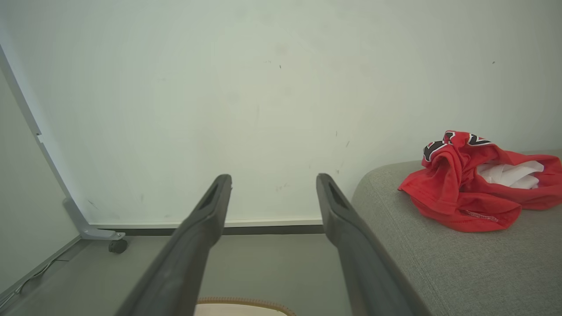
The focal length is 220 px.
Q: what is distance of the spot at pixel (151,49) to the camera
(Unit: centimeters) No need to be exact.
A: About 60 cm.
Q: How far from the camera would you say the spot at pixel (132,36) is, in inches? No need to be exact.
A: About 23 in.
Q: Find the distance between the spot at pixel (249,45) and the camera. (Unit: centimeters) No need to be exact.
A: About 57 cm.
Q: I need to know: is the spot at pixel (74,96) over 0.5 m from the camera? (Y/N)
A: Y.
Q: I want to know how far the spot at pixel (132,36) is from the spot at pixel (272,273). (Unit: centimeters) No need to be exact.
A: About 83 cm.
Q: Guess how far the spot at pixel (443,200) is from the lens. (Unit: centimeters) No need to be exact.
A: About 29 cm.
